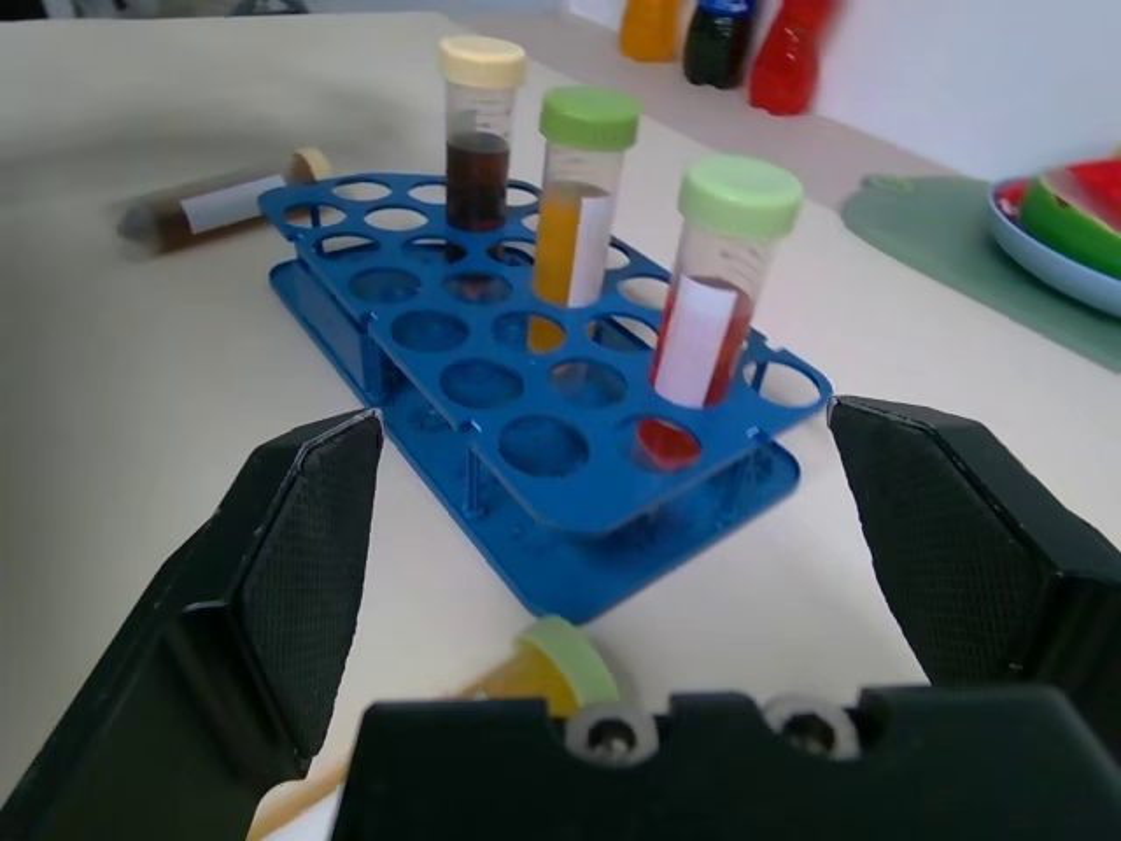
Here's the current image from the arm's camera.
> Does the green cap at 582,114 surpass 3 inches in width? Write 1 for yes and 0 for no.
0
